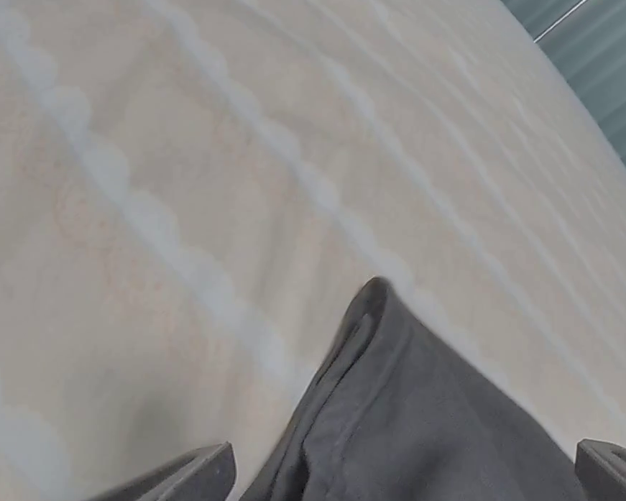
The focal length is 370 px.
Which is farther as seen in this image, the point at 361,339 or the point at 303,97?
the point at 303,97

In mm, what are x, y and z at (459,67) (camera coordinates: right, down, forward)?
(158, -213, 380)

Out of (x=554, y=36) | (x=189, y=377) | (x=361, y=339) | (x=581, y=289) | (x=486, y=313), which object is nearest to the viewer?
(x=189, y=377)

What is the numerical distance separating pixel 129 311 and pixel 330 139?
13.8 centimetres

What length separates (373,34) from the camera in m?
0.303

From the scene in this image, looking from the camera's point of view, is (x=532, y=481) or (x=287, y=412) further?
(x=532, y=481)

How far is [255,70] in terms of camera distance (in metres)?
0.200

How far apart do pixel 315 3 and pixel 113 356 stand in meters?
0.292

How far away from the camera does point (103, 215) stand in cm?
12.9

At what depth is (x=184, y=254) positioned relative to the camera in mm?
138

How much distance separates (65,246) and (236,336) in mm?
66

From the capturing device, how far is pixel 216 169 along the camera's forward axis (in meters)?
0.161

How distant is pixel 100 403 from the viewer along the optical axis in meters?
0.103

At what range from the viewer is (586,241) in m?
0.359

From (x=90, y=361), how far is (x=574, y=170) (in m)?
0.598

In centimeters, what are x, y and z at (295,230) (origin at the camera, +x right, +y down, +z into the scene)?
(-0.8, -0.9, 16.8)

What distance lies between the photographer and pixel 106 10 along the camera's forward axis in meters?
0.166

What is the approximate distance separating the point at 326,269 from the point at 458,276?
3.58 inches

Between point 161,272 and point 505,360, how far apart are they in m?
0.188

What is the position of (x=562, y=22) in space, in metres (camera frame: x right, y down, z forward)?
(0.896, -0.902, 1.089)

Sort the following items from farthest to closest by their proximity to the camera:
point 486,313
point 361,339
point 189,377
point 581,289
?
point 581,289, point 486,313, point 361,339, point 189,377

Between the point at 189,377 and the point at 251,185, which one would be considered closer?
the point at 189,377

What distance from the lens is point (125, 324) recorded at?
117mm
